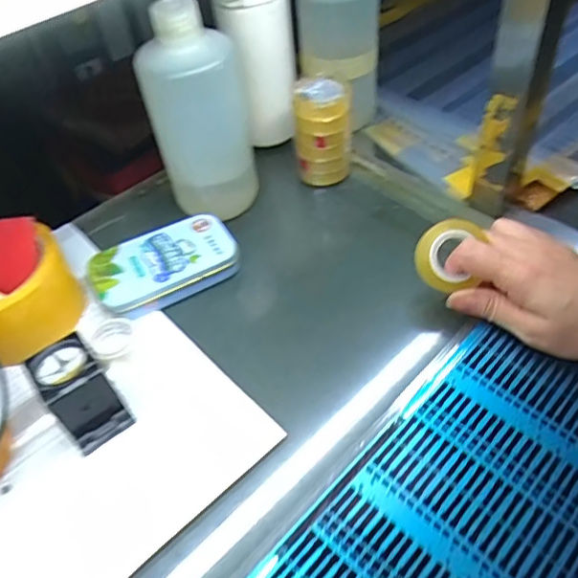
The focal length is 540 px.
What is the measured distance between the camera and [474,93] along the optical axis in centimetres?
52.9

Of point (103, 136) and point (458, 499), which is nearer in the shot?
point (458, 499)

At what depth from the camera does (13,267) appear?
386 millimetres

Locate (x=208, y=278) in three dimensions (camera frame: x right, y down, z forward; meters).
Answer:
(-0.062, -0.008, 0.411)

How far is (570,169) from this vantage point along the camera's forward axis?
455 millimetres

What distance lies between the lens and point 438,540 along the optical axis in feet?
0.925

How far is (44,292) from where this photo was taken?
377 millimetres

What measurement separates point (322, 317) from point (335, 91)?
21.2 centimetres

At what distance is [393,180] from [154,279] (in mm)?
236

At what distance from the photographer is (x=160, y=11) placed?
365 millimetres

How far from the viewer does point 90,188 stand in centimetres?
124.3

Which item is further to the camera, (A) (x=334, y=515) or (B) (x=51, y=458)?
(B) (x=51, y=458)

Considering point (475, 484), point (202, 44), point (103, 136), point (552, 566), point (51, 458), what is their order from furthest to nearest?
point (103, 136)
point (202, 44)
point (51, 458)
point (475, 484)
point (552, 566)

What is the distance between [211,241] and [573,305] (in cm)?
25.9

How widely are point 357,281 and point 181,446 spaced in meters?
0.237

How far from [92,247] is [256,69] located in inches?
8.34

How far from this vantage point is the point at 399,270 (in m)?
0.481

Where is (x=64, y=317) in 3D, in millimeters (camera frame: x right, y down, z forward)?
(-172, 22, 412)

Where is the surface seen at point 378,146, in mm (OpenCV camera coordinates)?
(90, -143, 540)

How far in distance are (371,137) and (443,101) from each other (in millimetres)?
81

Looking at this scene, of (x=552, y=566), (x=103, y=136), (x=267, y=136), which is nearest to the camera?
(x=552, y=566)

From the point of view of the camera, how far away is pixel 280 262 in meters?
0.537

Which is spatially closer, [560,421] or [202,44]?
[560,421]
